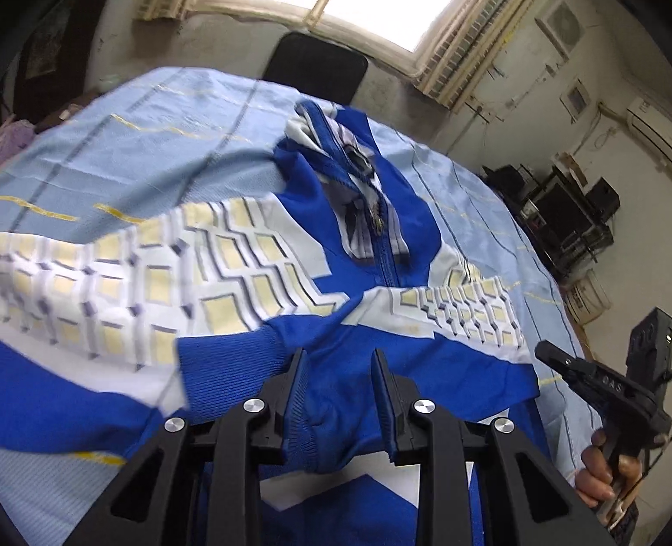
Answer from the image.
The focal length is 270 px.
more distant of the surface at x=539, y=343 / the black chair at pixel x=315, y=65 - the black chair at pixel x=315, y=65
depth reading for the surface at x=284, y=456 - 2.4 inches
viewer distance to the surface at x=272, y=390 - 3.4 inches
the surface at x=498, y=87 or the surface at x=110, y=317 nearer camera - the surface at x=110, y=317
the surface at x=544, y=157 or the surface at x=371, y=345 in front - the surface at x=371, y=345
